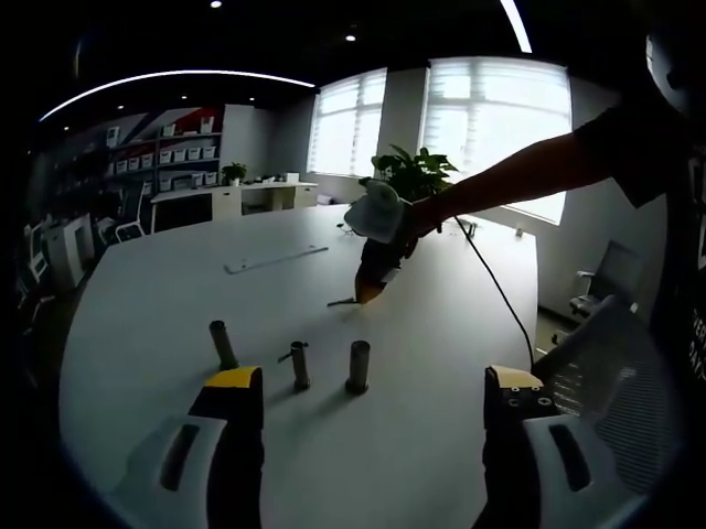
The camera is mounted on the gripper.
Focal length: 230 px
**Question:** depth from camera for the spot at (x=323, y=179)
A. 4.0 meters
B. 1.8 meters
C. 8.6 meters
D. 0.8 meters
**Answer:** A.

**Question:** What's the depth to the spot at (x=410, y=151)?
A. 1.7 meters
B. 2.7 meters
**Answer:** B.

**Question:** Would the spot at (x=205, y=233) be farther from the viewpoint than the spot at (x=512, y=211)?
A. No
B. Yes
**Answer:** A.

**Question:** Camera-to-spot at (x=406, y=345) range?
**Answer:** 0.3 meters

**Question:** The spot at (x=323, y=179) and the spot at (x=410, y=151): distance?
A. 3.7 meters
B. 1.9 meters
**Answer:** B.

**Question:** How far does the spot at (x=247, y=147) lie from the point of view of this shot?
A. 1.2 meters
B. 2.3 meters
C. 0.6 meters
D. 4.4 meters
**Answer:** D.

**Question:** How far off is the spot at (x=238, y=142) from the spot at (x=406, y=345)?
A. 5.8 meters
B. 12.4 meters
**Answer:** A.

